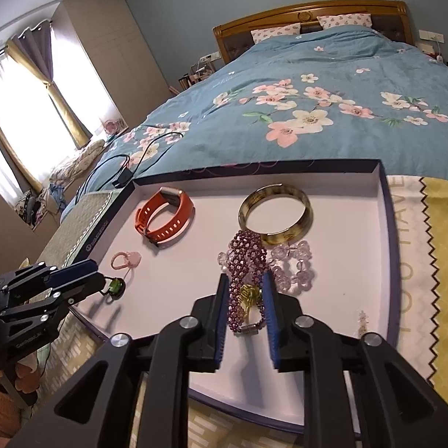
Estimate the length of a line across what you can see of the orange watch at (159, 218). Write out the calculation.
Real span ≈ 6.0 cm
Edges: (142, 235), (186, 193)
Apparent span = √((186 - 142)² + (235 - 193)²) = 61 px
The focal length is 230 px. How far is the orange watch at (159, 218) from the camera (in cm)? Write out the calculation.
Distance from the camera = focal length × real span / apparent span = 230 × 6.0 / 61 = 22.6 cm
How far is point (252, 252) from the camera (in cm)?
14.9
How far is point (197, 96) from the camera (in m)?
0.987
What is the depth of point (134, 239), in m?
0.238
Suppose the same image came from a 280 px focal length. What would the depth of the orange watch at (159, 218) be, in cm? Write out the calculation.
Distance from the camera = focal length × real span / apparent span = 280 × 6.0 / 61 = 27.5 cm
